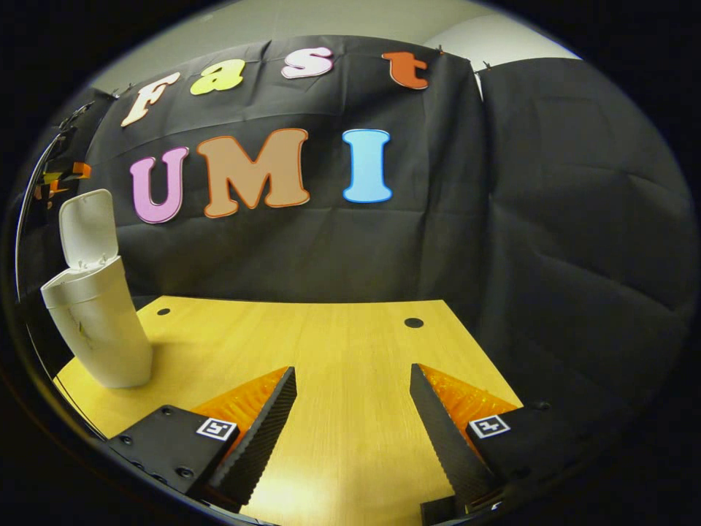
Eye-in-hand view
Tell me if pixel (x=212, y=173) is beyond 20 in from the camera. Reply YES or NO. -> YES
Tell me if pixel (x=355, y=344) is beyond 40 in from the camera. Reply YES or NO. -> NO
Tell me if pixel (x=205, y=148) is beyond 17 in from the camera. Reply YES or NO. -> YES
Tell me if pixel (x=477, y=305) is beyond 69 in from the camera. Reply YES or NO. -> NO
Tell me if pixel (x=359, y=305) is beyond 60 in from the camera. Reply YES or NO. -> NO
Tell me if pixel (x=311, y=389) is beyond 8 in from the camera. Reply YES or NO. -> YES
